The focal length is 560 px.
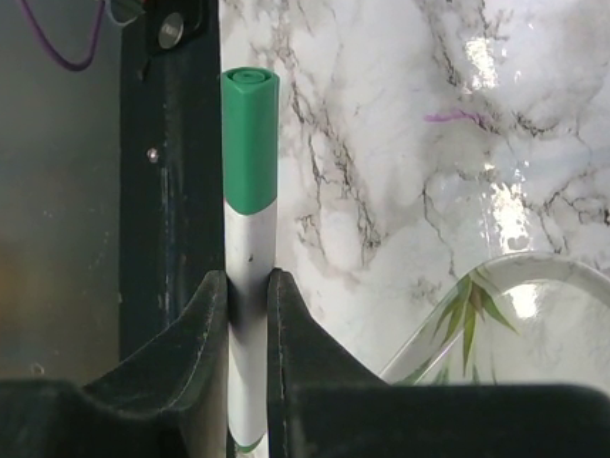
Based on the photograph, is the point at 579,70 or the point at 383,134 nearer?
the point at 579,70

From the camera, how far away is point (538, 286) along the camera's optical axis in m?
0.252

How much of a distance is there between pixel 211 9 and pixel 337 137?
172 millimetres

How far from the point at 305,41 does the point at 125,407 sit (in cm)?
32.6

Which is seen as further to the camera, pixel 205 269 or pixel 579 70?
pixel 205 269

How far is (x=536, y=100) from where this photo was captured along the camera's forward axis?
265mm

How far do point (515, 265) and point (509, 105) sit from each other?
79mm

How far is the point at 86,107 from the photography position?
0.518 metres

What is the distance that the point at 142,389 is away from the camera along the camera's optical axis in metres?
0.075

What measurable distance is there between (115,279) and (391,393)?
451mm

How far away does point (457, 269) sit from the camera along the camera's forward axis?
28.0 centimetres

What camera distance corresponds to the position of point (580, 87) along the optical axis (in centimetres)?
25.3

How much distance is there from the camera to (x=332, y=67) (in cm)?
34.2

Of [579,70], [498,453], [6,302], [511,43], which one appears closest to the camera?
[498,453]

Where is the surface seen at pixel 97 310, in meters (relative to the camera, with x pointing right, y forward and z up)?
(-0.176, 0.465, -0.069)

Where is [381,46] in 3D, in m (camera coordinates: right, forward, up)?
(0.044, 0.321, 0.105)

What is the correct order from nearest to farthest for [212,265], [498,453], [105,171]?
[498,453] → [212,265] → [105,171]

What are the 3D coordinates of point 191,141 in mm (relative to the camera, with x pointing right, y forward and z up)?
(-86, 416, 66)

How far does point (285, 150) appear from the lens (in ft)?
1.177

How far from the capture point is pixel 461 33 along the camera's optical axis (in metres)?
0.292

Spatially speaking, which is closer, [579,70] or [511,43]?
[579,70]

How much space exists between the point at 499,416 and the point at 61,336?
1.716ft

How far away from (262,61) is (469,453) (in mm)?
372
